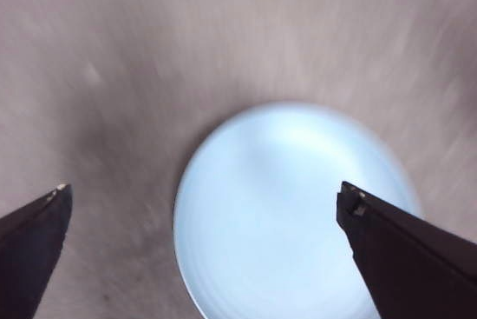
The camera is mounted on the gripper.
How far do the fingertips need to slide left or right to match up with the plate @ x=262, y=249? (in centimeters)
4.6 cm to the right
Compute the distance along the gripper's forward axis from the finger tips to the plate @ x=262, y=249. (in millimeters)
approximately 148 mm
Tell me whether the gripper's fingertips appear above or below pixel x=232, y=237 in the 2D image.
above
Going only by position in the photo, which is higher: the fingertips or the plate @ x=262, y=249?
the fingertips
